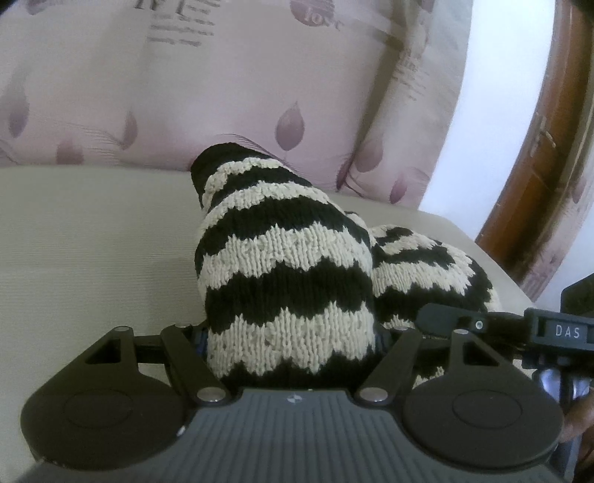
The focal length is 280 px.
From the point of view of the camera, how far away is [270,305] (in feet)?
0.315

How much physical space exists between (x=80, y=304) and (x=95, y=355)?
15.0 centimetres

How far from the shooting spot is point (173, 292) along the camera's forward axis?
0.223 meters

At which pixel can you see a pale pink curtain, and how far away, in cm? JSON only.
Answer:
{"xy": [230, 93], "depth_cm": 35.9}

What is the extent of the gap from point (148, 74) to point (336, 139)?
33.5 centimetres

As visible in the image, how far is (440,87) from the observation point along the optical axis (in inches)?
17.27

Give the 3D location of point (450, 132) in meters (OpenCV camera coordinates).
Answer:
(0.375, -0.266, 0.539)

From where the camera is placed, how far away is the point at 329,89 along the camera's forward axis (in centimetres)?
40.6

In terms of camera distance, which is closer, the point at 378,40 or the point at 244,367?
the point at 244,367

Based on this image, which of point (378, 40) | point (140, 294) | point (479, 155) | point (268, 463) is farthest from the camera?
point (479, 155)

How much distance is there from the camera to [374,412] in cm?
5.4

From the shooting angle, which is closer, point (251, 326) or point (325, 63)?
point (251, 326)

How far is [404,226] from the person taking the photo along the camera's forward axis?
1.727 ft

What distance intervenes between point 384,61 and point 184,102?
1.121 ft

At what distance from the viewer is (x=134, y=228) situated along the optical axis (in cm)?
26.7

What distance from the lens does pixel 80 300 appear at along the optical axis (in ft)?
0.578

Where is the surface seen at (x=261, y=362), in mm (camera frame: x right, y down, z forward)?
(-10, 40, 87)

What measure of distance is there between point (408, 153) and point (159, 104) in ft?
1.574
